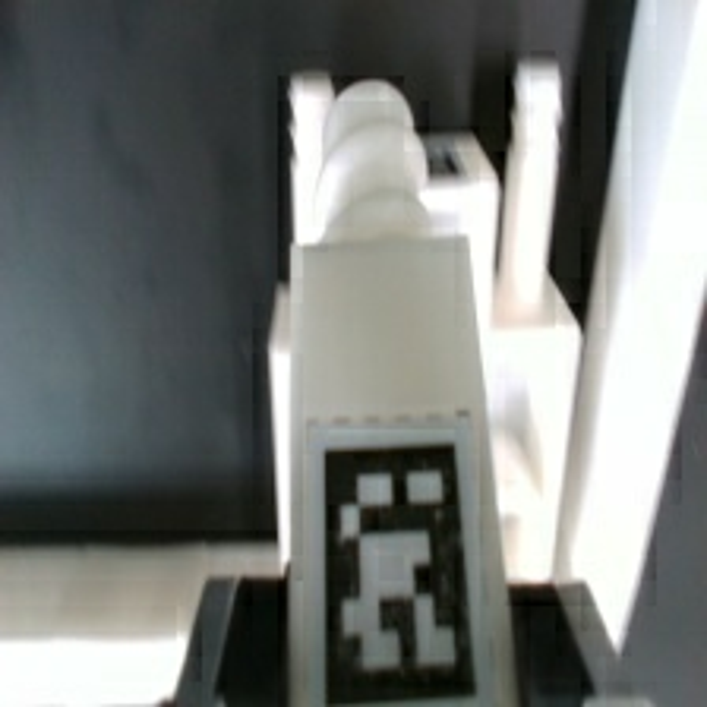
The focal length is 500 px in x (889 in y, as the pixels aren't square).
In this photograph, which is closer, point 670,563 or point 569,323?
point 569,323

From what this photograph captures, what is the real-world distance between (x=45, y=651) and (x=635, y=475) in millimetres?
226

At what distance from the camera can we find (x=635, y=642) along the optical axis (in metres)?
0.25

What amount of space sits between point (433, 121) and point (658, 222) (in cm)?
7.4

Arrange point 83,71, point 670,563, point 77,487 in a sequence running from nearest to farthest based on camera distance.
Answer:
1. point 83,71
2. point 77,487
3. point 670,563

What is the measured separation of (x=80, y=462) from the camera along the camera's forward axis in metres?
0.20

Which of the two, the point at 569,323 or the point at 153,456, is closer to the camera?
the point at 569,323

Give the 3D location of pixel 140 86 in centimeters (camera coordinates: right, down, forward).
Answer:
(-7.2, -4.9, 16.6)

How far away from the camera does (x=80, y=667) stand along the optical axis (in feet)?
0.64

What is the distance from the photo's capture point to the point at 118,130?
17.0 centimetres

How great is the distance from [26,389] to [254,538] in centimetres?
9.5

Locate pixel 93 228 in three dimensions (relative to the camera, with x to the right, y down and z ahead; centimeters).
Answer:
(-9.4, -2.4, 17.8)

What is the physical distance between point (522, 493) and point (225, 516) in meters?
0.12

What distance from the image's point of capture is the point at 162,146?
0.17 meters

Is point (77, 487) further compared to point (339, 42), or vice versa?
point (77, 487)

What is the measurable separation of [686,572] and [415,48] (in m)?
0.20

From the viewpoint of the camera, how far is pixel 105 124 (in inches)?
6.64

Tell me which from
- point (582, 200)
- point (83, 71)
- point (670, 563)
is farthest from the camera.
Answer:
point (670, 563)

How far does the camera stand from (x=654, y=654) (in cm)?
25.4

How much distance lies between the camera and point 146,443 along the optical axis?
0.20 m

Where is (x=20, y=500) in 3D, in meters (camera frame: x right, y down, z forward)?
(-0.141, 0.036, 0.208)

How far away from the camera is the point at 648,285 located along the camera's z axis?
0.16 meters

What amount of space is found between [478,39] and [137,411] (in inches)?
5.96
